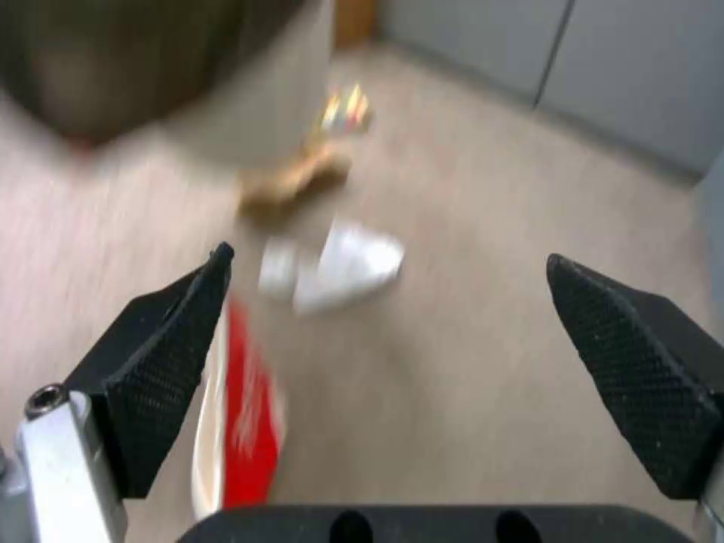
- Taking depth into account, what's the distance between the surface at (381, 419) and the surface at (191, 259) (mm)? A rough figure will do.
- My estimate is 302mm.
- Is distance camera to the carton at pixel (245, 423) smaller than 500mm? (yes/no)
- Yes.
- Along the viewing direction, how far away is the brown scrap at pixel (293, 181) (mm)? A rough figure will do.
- The brown scrap at pixel (293, 181) sits about 592mm away.
